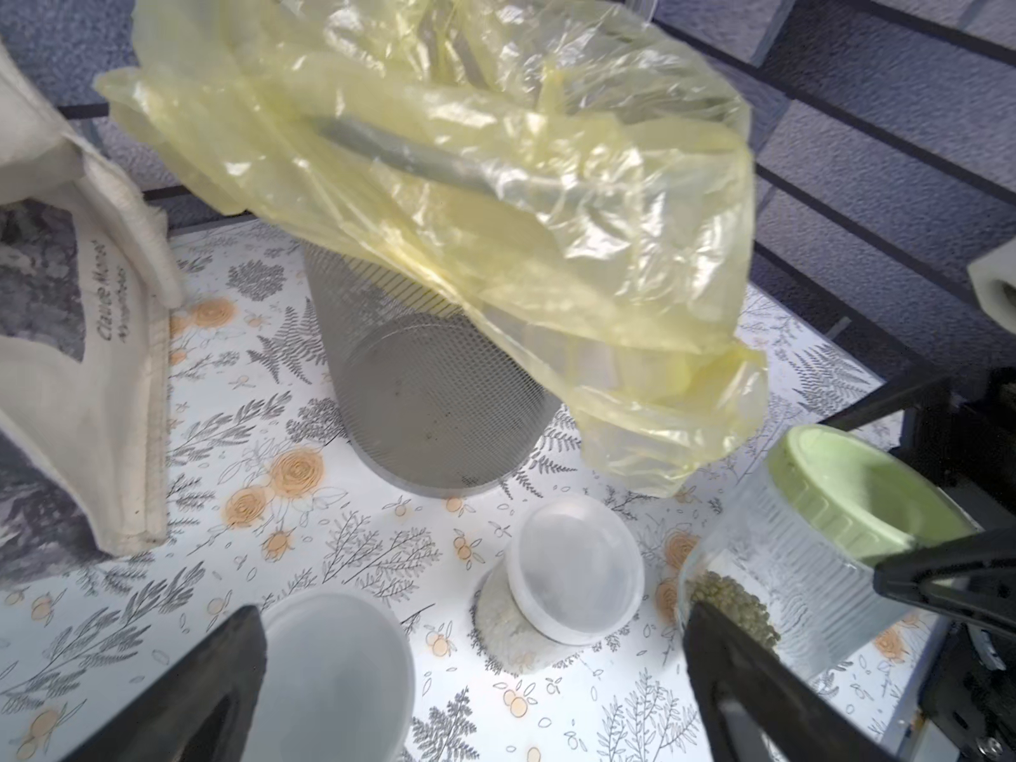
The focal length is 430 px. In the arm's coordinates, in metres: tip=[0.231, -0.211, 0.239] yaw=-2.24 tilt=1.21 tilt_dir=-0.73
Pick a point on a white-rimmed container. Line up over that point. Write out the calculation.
White-rimmed container: pixel (333, 710)
Where the gripper would land: (415, 729)
Gap right in the image ≈ -0.031 m
Gap up in the image ≈ -0.011 m, after correcting for the viewing angle (in raw pixels, the point is above the landing spot)
Image right, in the arm's axes = (cos(yaw), sin(yaw)) = (cos(-2.24), sin(-2.24)) = (-0.620, -0.784)
Image up, in the arm's axes = (-sin(yaw), cos(yaw)) = (0.784, -0.620)
Move = gap right × image right + gap up × image up = -0.031 × (-0.620, -0.784) + (-0.011) × (0.784, -0.620) = (0.011, 0.031) m
New position = tip + move = (0.231, -0.211) + (0.011, 0.031) = (0.242, -0.180) m
Length of the move = √(0.011² + 0.031²) = 0.033 m
Lined up before moving (within 0.02 m)? 0.033 ≥ 0.02, so no
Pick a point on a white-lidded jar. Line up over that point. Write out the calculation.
White-lidded jar: pixel (562, 594)
Where the gripper would land: (415, 729)
Gap right in the image ≈ 0.060 m
Gap up in the image ≈ 0.039 m
Image right, in the arm's axes = (cos(yaw), sin(yaw)) = (cos(-2.24), sin(-2.24)) = (-0.620, -0.784)
Image up, in the arm's axes = (-sin(yaw), cos(yaw)) = (0.784, -0.620)
Move = gap right × image right + gap up × image up = 0.060 × (-0.620, -0.784) + 0.039 × (0.784, -0.620) = (-0.007, -0.071) m
New position = tip + move = (0.231, -0.211) + (-0.007, -0.071) = (0.224, -0.282) m
Length of the move = √((-0.007)² + (-0.071)²) = 0.071 m
Lined up before moving (within 0.02 m)? 0.071 ≥ 0.02, so no
